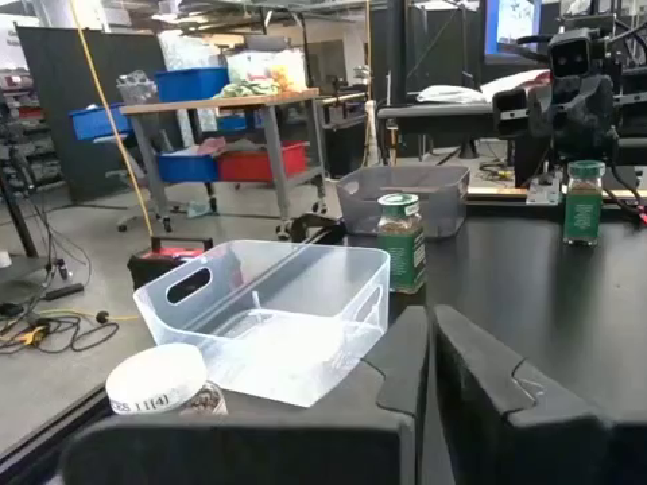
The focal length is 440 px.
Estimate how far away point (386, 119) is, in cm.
115.2
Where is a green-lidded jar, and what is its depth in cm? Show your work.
Location: (399, 228)
Endpoints: (398, 194), (403, 291)
Apparent size = √((403 − 398)² + (291 − 194)²) = 97 px
Physical size ≈ 11.0 cm
Depth = focal length × physical size / apparent size = 440 × 11.0 / 97 = 49.9 cm
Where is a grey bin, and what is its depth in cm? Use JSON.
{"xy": [419, 179], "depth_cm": 76.0}
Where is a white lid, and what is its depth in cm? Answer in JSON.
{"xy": [157, 379], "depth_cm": 21.3}
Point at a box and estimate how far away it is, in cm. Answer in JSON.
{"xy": [275, 303], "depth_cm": 48.3}
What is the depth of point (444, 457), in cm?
28.7
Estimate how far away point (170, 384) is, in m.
0.21
